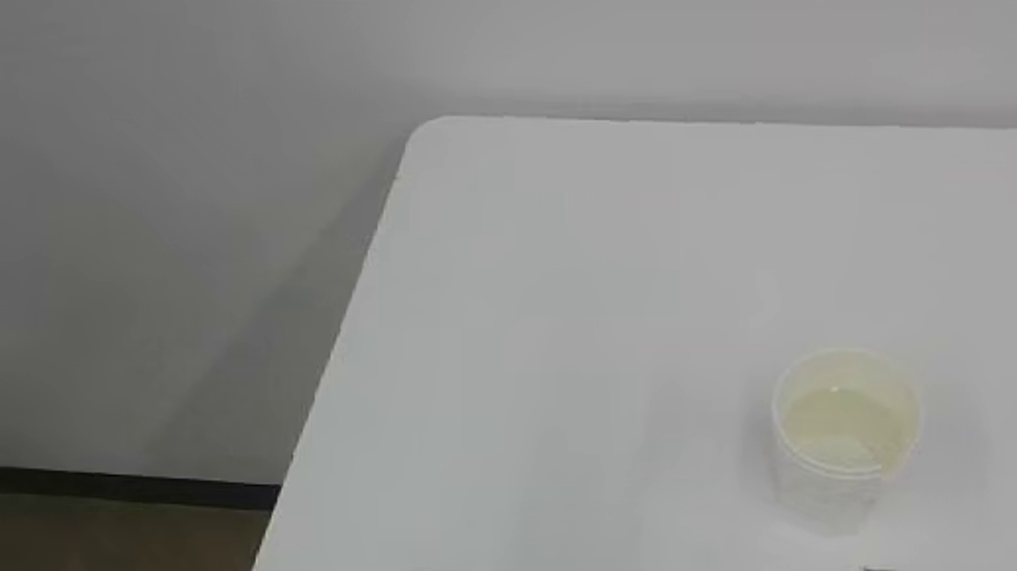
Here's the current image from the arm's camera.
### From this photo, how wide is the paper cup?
About 7.0 cm.

